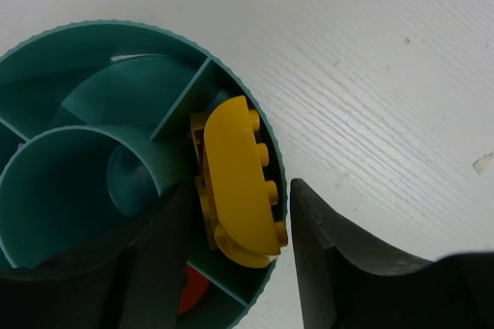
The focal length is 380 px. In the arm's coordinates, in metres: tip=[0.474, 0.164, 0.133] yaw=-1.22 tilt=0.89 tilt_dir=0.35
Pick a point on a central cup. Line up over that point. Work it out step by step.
Central cup: pixel (76, 179)
Going straight down, the gripper lands at: (240, 188)
Gap right in the picture ~ -0.083 m
Gap up in the picture ~ 0.001 m
Picture right, in the arm's axes = (cos(yaw), sin(yaw)) = (cos(-1.22), sin(-1.22)) = (0.344, -0.939)
Picture up, in the arm's axes = (-sin(yaw), cos(yaw)) = (0.939, 0.344)
Move = gap right * picture right + gap up * picture up = -0.083 * (0.344, -0.939) + 0.001 * (0.939, 0.344) = (-0.028, 0.078) m
New position = tip + move = (0.474, 0.164) + (-0.028, 0.078) = (0.446, 0.242) m
Distance to move = sqrt((-0.028)**2 + 0.078**2) = 0.083 m
Lined up before moving (within 0.02 m)? 0.083 >= 0.02, so no
